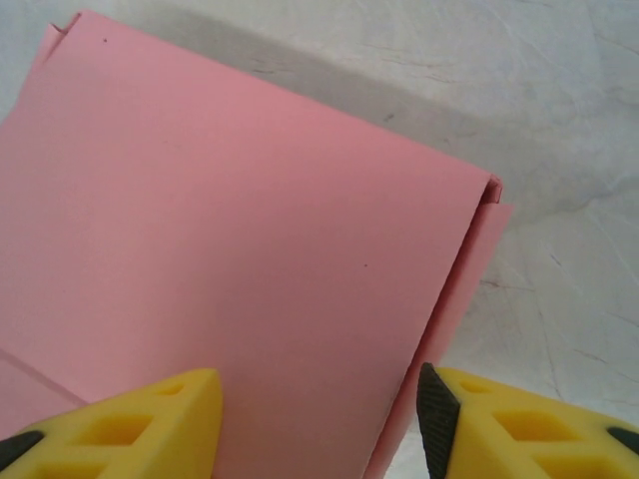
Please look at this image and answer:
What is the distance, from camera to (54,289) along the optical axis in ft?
0.35

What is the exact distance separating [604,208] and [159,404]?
0.16 m

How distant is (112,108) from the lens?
4.30 inches

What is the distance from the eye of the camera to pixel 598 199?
14.3cm

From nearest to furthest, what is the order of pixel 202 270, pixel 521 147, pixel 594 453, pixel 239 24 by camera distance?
pixel 594 453
pixel 202 270
pixel 521 147
pixel 239 24

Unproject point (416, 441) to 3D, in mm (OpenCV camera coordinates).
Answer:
(38, 75, 145)

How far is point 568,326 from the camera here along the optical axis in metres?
0.14

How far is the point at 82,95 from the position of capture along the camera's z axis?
0.362ft

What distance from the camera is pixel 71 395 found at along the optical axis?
0.11m

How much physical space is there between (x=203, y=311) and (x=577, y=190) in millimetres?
138

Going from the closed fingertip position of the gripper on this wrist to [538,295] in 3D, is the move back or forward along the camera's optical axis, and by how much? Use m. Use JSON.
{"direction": "forward", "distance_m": 0.050}

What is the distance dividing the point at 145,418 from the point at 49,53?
0.353 ft

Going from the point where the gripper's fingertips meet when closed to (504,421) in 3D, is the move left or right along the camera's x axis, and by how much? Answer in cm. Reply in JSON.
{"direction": "right", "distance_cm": 3.3}

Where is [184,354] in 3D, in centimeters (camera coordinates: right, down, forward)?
(-3.3, 2.9, 10.0)

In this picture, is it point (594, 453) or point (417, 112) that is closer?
point (594, 453)

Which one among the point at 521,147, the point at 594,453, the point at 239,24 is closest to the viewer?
the point at 594,453

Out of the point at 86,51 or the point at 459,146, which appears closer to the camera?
the point at 86,51

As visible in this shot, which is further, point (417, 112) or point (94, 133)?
point (417, 112)

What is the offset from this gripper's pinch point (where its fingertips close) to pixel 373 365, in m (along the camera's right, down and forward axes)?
(0.013, -0.004, 0.003)

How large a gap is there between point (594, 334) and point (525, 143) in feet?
0.24

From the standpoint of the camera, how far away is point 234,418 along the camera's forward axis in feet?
0.32

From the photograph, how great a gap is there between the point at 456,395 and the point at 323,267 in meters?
0.04

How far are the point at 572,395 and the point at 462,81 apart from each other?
124 millimetres

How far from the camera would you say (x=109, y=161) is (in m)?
0.11

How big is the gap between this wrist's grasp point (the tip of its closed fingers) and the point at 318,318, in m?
0.02

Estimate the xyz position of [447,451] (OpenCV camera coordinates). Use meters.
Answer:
(0.025, 0.040, 0.074)

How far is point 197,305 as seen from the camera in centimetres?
10.1
